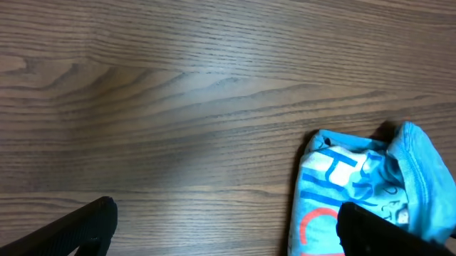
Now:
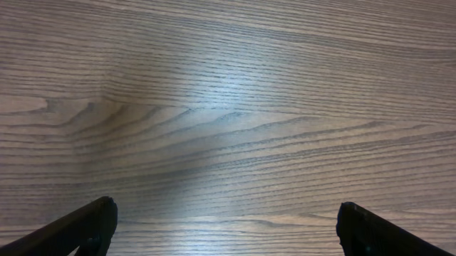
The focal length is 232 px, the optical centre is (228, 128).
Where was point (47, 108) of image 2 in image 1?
[26, 69]
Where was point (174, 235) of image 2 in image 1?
[168, 204]
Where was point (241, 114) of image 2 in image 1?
[238, 79]
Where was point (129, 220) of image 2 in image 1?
[121, 189]
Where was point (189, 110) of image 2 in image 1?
[183, 74]
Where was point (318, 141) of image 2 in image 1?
[317, 111]
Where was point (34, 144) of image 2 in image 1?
[15, 108]
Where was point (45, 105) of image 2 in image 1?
[23, 65]
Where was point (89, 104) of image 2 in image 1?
[73, 65]
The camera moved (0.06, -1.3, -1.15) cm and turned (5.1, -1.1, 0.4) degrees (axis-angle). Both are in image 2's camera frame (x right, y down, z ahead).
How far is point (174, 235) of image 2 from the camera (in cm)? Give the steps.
Match in image 1: (168, 204)
Lens distortion: small
With the camera's turn undone = (168, 204) rotated by (-5.1, 1.1, -0.4) degrees = (171, 228)
Shift in y = 228 - 235 = -7 px, too small to triangulate
Estimated depth: about 25.2 cm
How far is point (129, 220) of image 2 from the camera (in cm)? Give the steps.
Match in image 1: (121, 189)
Lens distortion: small
With the camera's turn undone = (121, 189) rotated by (-5.1, 1.1, -0.4) degrees = (124, 212)
Shift in y = 212 - 220 = -8 px, too small to triangulate
Estimated depth: about 24.0 cm
